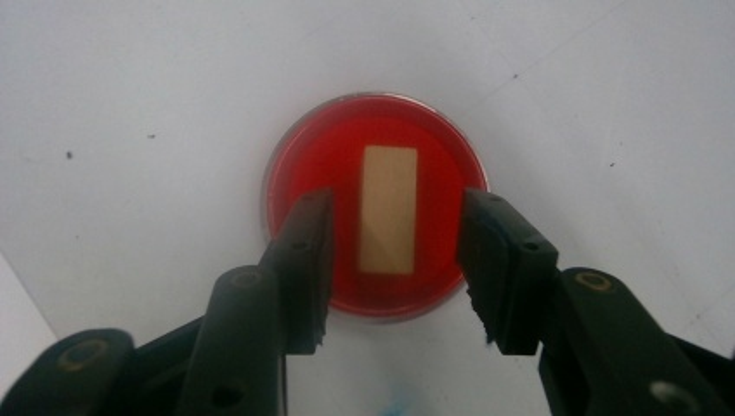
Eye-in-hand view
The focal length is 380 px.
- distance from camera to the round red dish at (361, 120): 13cm.
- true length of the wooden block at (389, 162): 4cm.
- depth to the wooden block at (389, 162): 11cm.
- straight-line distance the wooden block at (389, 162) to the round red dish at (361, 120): 3cm.
